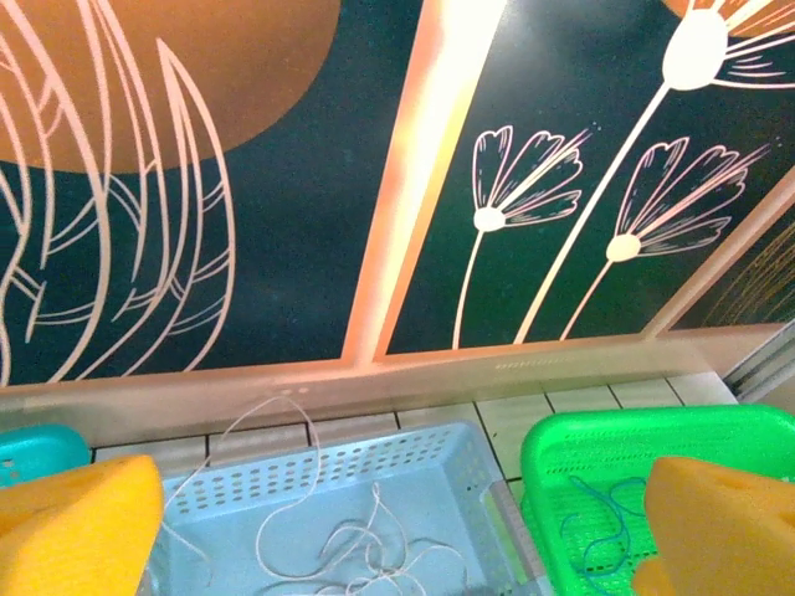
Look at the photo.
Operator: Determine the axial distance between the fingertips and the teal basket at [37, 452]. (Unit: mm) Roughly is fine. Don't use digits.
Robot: One hundred ninety-nine millimetres
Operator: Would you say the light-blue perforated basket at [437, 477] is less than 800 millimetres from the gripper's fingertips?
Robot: Yes
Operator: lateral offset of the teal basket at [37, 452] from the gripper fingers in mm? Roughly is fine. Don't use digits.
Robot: Left by two hundred sixty-four millimetres
